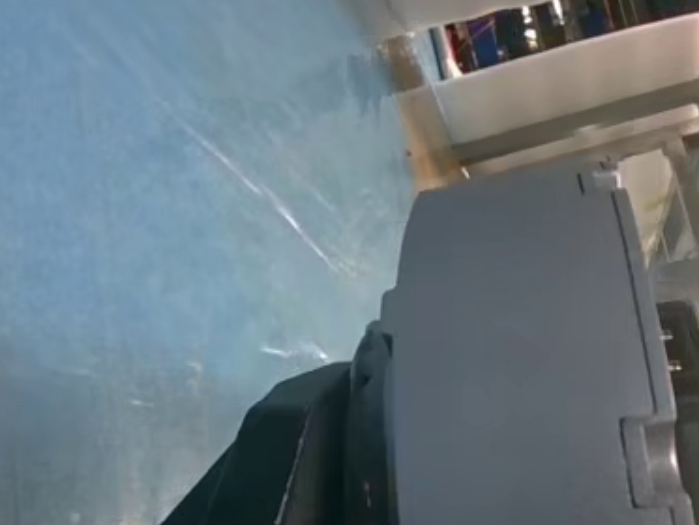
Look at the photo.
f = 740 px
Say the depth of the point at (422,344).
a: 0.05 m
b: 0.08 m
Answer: b
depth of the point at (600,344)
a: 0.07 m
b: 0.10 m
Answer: a
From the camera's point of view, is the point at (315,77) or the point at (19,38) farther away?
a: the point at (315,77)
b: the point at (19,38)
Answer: a
